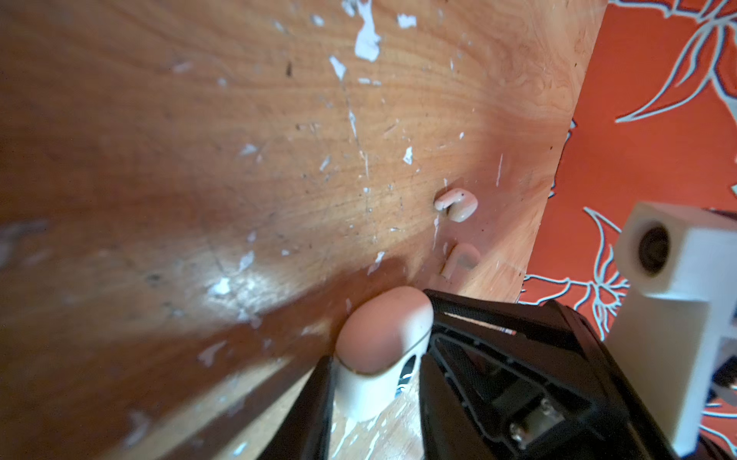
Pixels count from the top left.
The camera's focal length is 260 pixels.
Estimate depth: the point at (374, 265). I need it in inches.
Roughly 4.3 in
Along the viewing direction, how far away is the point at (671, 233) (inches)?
Roughly 4.0 in
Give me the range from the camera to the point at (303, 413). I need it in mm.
Roughly 69 mm
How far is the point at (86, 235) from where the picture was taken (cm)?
Roughly 4.2 cm
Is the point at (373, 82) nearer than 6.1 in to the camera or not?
Yep
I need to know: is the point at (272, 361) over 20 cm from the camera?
Nope
